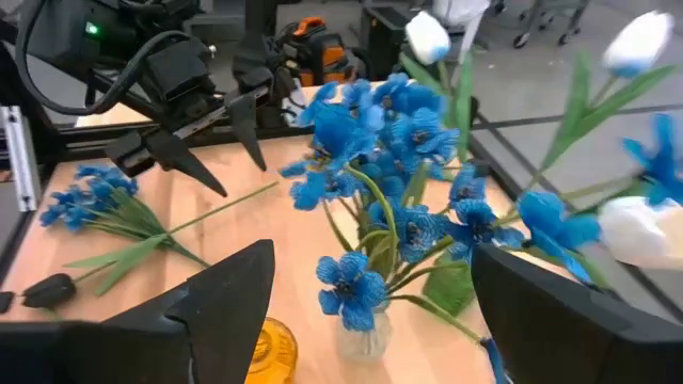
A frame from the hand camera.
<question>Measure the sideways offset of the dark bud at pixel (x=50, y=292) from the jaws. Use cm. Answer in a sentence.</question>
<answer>The lateral shift required before the jaws line up with the dark bud at pixel (x=50, y=292) is 34.1 centimetres to the left.</answer>
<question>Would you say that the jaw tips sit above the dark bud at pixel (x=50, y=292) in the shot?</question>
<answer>Yes.</answer>
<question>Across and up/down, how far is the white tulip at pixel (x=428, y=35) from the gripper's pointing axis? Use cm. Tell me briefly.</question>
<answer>Go 6.7 centimetres to the right and 8.1 centimetres up.</answer>
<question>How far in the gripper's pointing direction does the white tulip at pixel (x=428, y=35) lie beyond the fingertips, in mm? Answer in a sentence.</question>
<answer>The fingertips would come level with the white tulip at pixel (x=428, y=35) after a forward move of 250 millimetres.</answer>
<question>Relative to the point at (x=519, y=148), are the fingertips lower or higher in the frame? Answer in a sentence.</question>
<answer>In the frame, the fingertips appear lower than the point at (x=519, y=148).</answer>
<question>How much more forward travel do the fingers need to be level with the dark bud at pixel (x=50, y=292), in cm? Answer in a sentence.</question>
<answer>Only counting the approach direction, the dark bud at pixel (x=50, y=292) is forward of the fingertip plane by 22.3 centimetres.</answer>
